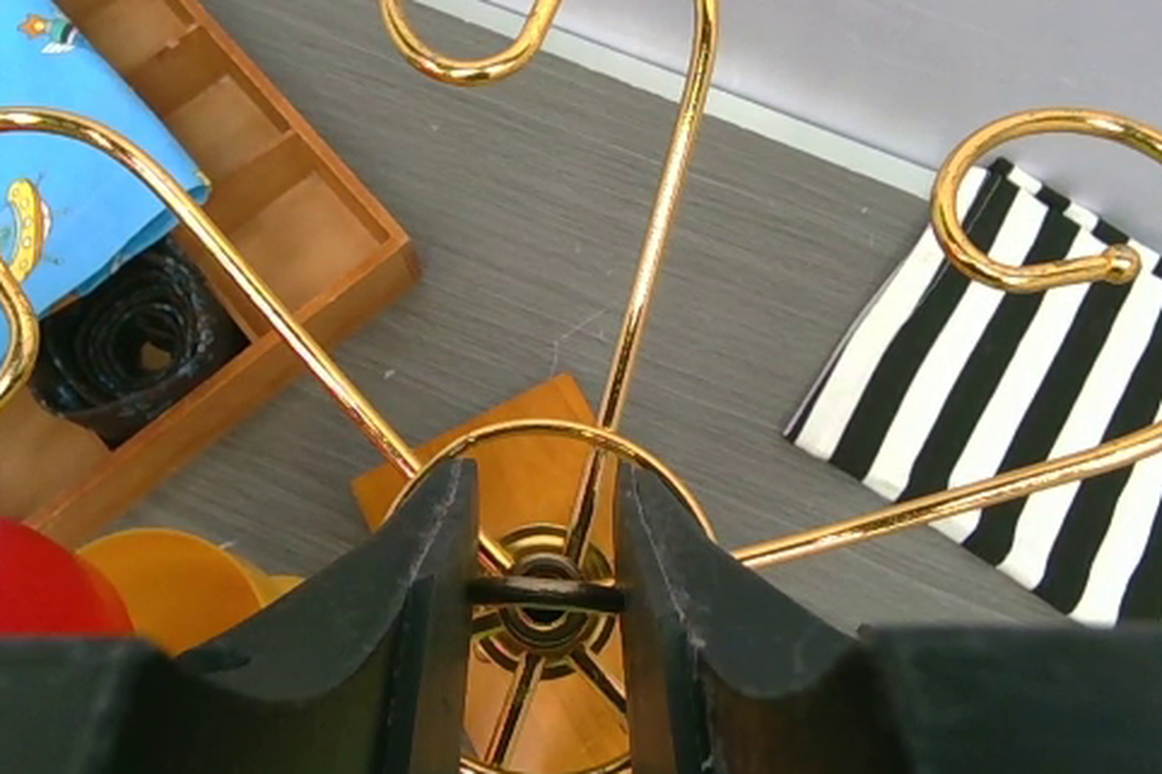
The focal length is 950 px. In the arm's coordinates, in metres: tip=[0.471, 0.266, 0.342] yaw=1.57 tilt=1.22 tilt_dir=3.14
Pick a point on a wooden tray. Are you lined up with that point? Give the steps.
Wooden tray: at (338, 259)
Going straight down, the gripper lands at: (540, 640)
Gap right in the image ≈ -0.109 m
Gap up in the image ≈ 0.193 m
Image right, in the arm's axes = (cos(yaw), sin(yaw)) = (cos(1.57), sin(1.57)) = (0.001, 1.000)
Image up, in the arm's axes = (-sin(yaw), cos(yaw)) = (-1.000, 0.001)
Move = gap right × image right + gap up × image up = -0.109 × (0.001, 1.000) + 0.193 × (-1.000, 0.001) = (-0.193, -0.109) m
Goal = tip + move = (0.471, 0.266) + (-0.193, -0.109) = (0.278, 0.157) m
Length of the move = √((-0.193)² + (-0.109)²) = 0.222 m
Lined up (within 0.02 m)? 0.222 ≥ 0.02, so no
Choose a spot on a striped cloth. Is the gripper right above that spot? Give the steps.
Striped cloth: at (960, 384)
Going straight down, the gripper lands at: (540, 640)
Gap right in the image ≈ 0.213 m
Gap up in the image ≈ 0.125 m
Image right, in the arm's axes = (cos(yaw), sin(yaw)) = (cos(1.57), sin(1.57)) = (0.001, 1.000)
Image up, in the arm's axes = (-sin(yaw), cos(yaw)) = (-1.000, 0.001)
Move = gap right × image right + gap up × image up = 0.213 × (0.001, 1.000) + 0.125 × (-1.000, 0.001) = (-0.125, 0.213) m
Goal = tip + move = (0.471, 0.266) + (-0.125, 0.213) = (0.346, 0.479) m
Length of the move = √((-0.125)² + 0.213²) = 0.247 m
Lined up (within 0.02 m)? 0.247 ≥ 0.02, so no
